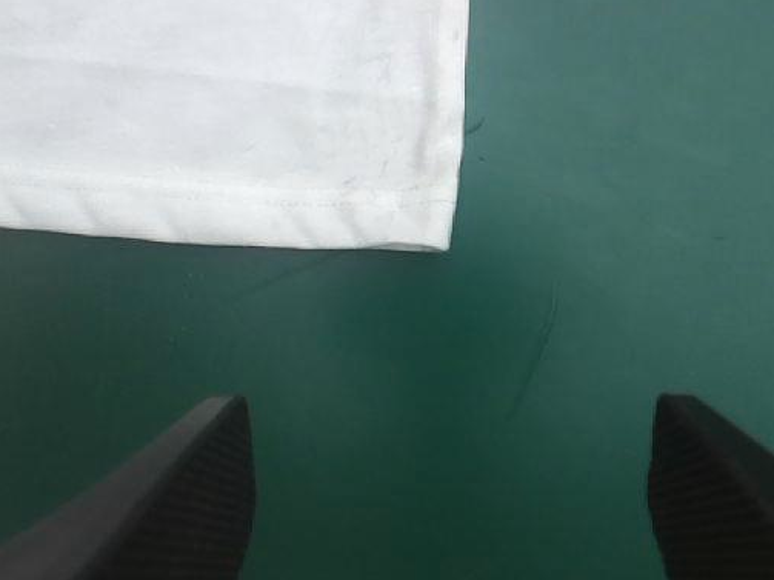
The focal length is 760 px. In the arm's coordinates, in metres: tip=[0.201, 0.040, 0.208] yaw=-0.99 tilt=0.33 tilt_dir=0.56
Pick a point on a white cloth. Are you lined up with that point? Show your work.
White cloth: pixel (179, 79)
Spot straight below the gripper: (438, 332)
Offset right in the image ≈ -0.084 m
Offset up in the image ≈ 0.080 m
Image right, in the arm's axes = (cos(yaw), sin(yaw)) = (cos(-0.99), sin(-0.99)) = (0.549, -0.836)
Image up, in the arm's axes = (-sin(yaw), cos(yaw)) = (0.836, 0.549)
Move = offset right × image right + offset up × image up = -0.084 × (0.549, -0.836) + 0.080 × (0.836, 0.549) = (0.021, 0.114) m
Goal = tip + move = (0.201, 0.040) + (0.021, 0.114) = (0.222, 0.154) m
Distance to move = √(0.021² + 0.114²) = 0.116 m
Lined up (within 0.02 m)? 0.116 ≥ 0.02, so no
